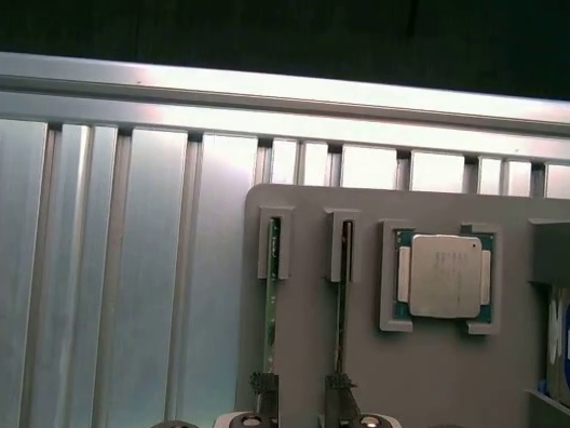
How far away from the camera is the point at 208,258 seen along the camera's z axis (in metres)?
0.23

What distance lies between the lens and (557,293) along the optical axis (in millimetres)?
222

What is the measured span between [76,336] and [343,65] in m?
1.02

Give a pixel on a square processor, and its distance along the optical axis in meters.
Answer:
[445, 273], 0.220 meters

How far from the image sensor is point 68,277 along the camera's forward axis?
9.18 inches

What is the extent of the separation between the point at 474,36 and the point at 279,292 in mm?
1154

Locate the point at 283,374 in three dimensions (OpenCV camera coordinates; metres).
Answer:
(-0.001, 0.086, 0.226)

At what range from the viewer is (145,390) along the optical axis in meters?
0.23

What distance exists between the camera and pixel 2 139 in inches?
9.27

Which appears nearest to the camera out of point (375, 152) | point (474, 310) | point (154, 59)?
point (474, 310)

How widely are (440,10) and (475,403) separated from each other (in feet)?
3.77

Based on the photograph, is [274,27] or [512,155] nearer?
[512,155]

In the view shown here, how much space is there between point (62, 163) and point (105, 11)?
40.64 inches

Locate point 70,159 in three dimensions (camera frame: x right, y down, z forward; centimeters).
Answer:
(-12.0, -3.1, 23.7)

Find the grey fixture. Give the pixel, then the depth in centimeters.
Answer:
(456, 391), 23.0 centimeters

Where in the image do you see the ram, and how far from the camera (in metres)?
[273,304], 0.220 metres

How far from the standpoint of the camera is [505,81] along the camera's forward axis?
112.5 cm

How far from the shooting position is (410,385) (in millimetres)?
229

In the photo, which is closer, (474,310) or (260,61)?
(474,310)

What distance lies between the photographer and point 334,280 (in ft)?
0.69
